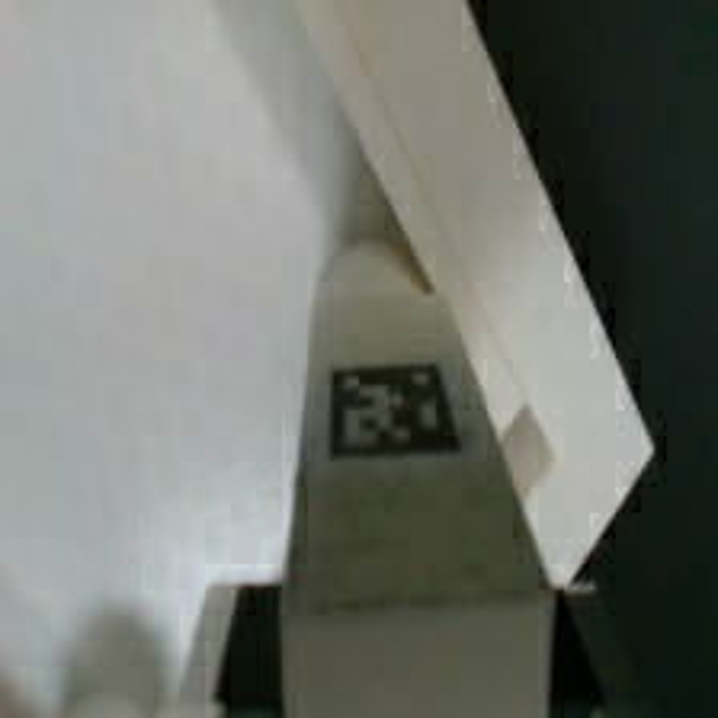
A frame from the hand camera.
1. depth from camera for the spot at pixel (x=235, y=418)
5.7 in
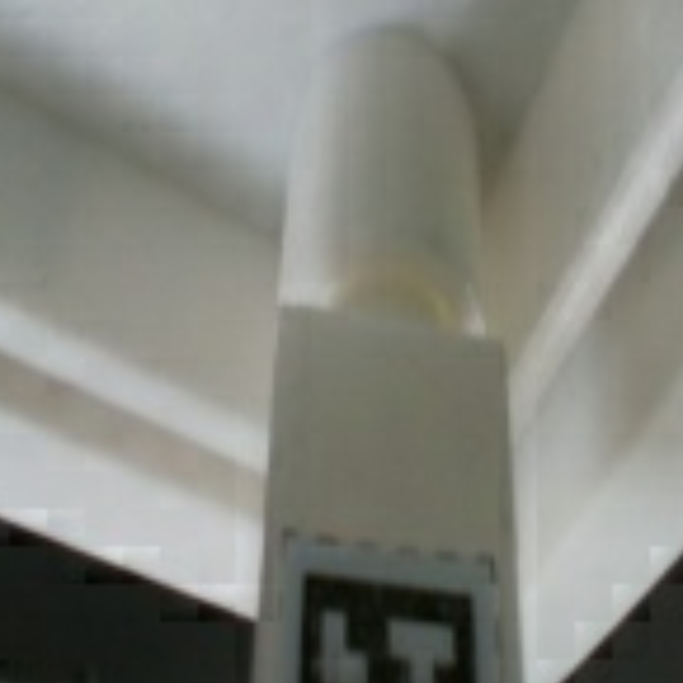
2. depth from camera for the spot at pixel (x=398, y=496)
3.4 in
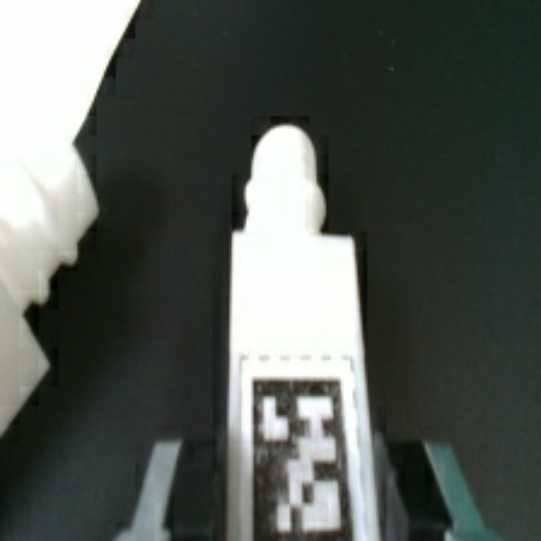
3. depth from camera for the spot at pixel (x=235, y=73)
6.0 in
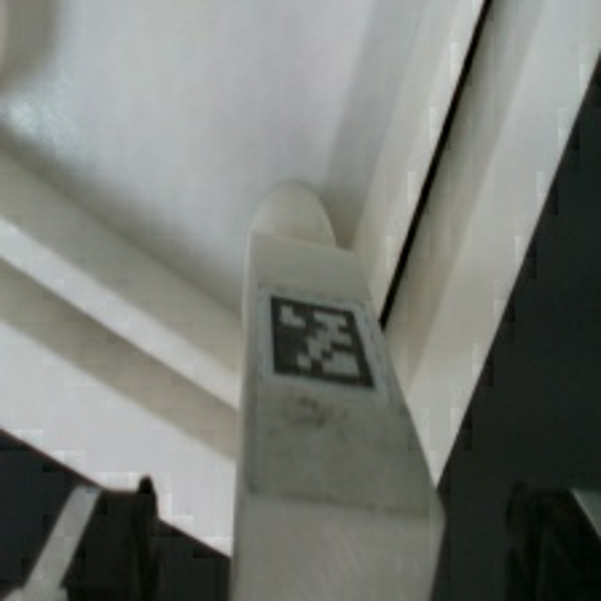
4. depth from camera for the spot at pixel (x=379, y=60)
5.5 in
